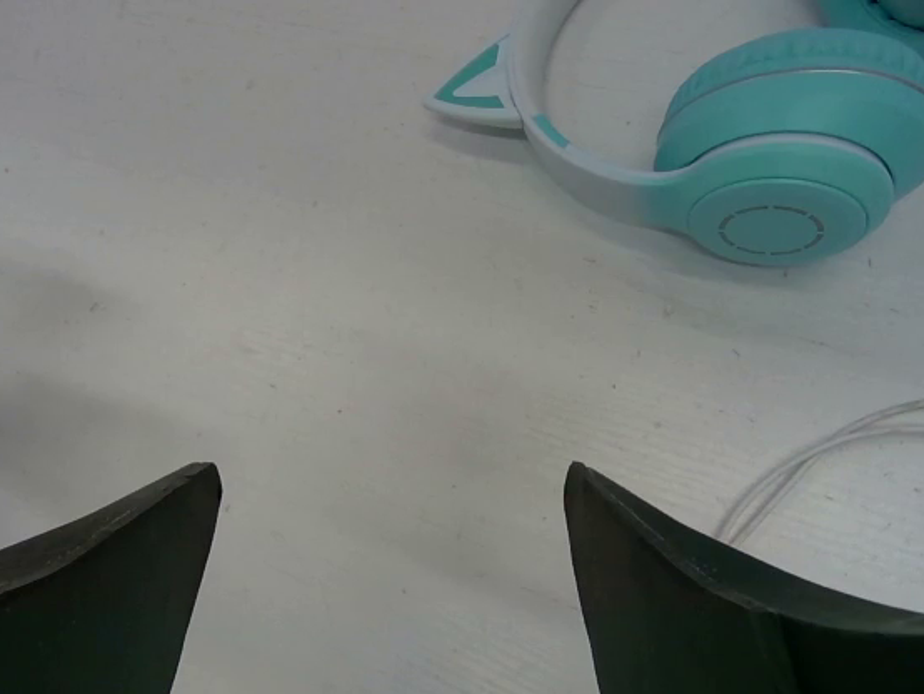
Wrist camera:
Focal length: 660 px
From the wrist camera's view, if the gripper slides left, is it moving away from or toward the teal ear cup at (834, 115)?
(A) away from
(B) toward
=> (A) away from
If a tool sweeps the cat ear leftward in the camera image, does the cat ear get closer to the headphones?
(A) no
(B) yes
=> (A) no
Does a rightward nudge carry the headphones toward the centre or away from the centre of the image?
(A) toward the centre
(B) away from the centre
=> (B) away from the centre
Is it false that the teal ear cup sits left of the photo's centre?
(A) yes
(B) no
=> (A) yes
If the two were slid sideways, each keeping its distance from the camera, until they overlapped in the picture, which of the cat ear or the teal ear cup would be partly hidden?
(A) the teal ear cup
(B) the cat ear
=> (B) the cat ear
A time-of-flight sensor at the camera times light round trips. Which gives the longer round trip: the teal ear cup or the cat ear?
(A) the cat ear
(B) the teal ear cup
=> (A) the cat ear
